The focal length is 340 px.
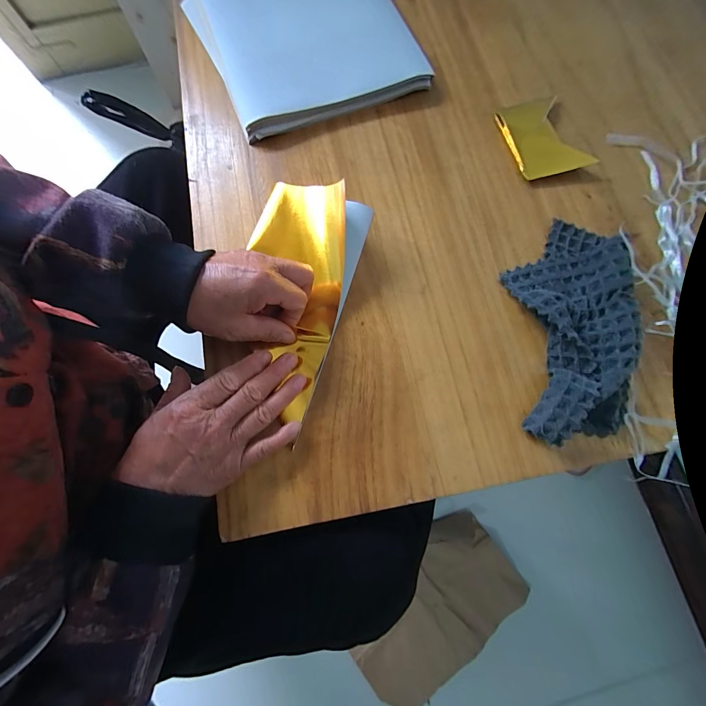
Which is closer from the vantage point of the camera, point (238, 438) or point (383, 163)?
point (238, 438)

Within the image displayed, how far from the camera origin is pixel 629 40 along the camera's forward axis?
1.314 ft

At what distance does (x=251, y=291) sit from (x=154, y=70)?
40.67 inches

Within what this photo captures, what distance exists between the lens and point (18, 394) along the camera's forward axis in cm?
17.7

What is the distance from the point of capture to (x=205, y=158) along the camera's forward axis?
0.361 meters

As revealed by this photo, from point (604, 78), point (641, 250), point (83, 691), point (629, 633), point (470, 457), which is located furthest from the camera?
point (629, 633)

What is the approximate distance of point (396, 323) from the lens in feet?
1.032

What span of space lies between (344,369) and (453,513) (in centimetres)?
54.7

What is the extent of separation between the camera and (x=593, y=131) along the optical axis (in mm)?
373

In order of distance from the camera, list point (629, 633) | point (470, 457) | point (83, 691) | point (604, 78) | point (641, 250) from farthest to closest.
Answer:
point (629, 633) > point (604, 78) > point (641, 250) > point (470, 457) > point (83, 691)

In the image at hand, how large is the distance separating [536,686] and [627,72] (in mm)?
957

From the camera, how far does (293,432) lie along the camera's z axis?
0.904 ft

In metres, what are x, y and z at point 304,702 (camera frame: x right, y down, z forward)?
(-0.097, 0.696, 0.669)

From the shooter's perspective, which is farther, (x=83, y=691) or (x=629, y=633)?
(x=629, y=633)

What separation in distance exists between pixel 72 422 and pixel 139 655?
0.164m

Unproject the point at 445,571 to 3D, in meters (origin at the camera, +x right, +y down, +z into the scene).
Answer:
(0.185, 0.437, 0.671)

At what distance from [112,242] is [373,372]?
0.215 meters

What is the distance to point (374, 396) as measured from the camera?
0.974 feet

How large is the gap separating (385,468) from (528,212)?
0.294 metres

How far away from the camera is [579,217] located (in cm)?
34.6

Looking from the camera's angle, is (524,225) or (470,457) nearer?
(470,457)

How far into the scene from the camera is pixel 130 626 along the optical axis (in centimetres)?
19.8

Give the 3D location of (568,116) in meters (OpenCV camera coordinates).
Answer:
(0.239, -0.262, 0.373)
